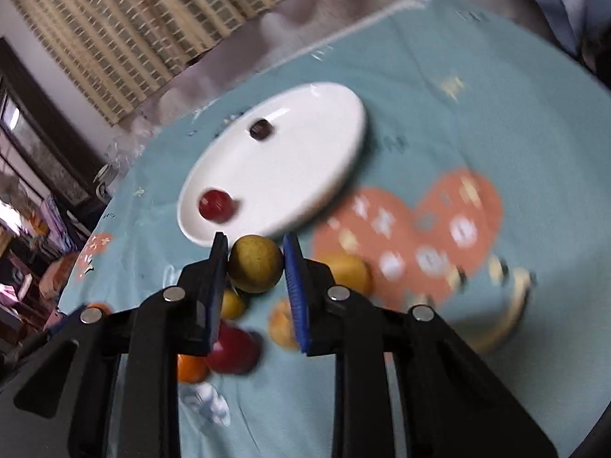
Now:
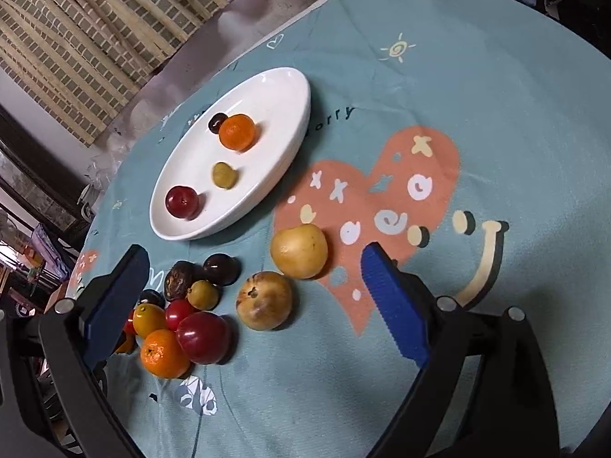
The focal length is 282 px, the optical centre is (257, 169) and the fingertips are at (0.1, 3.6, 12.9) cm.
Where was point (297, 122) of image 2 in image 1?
[348, 144]
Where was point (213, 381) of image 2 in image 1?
[229, 392]
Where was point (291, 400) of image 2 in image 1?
[309, 422]
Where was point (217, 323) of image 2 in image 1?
[244, 336]
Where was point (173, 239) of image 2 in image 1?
[201, 242]
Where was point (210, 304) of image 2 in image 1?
[234, 313]
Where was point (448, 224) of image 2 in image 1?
[485, 272]
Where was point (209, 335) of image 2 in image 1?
[234, 347]
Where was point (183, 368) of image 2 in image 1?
[198, 374]
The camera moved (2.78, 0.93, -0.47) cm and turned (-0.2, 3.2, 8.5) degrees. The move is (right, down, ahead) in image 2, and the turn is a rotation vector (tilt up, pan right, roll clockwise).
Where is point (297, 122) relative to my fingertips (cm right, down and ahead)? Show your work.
Same point in image 1: (348, 144)
Lens distortion: too large to triangulate
Depth by eye ≈ 24.1 cm
Right of the camera = (x − centre x) × depth / focal length = (297 − 257) × 24.1 / 282 = 3.4 cm
Down from the camera = (y − centre y) × depth / focal length = (122 − 169) × 24.1 / 282 = -4.0 cm
Offset = (right, down, depth) − fingertips = (3.4, -4.0, 24.1) − (0.1, 3.6, 12.9) = (3.3, -7.6, 11.2) cm
Between the fingers? no
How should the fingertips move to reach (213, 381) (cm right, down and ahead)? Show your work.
Same point in image 1: (229, 392)
Lens distortion: too large to triangulate
Depth by eye ≈ 16.9 cm
Right of the camera ≈ -3.4 cm
Down from the camera ≈ 16.3 cm
Offset = (right, down, depth) − fingertips = (-3.4, 16.3, 16.9) − (0.1, 3.6, 12.9) = (-3.5, 12.7, 4.0) cm
Between the fingers? no
